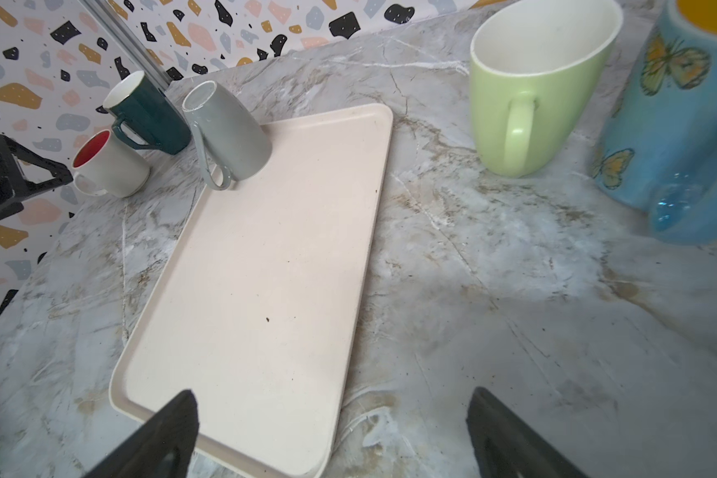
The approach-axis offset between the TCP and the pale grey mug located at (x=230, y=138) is 31 centimetres.
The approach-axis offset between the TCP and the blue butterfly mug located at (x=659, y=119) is 11 centimetres.
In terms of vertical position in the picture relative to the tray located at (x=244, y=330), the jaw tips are further down.
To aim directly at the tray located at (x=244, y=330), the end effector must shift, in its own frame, down.
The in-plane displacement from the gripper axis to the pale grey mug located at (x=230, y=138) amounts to 13 centimetres left and 4 centimetres up.
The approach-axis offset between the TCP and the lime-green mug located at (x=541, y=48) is 19 centimetres.
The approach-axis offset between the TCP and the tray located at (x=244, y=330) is 16 centimetres.
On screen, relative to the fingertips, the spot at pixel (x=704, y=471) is lower.
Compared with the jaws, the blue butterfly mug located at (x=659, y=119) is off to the right.
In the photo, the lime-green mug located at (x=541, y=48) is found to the right of the gripper.
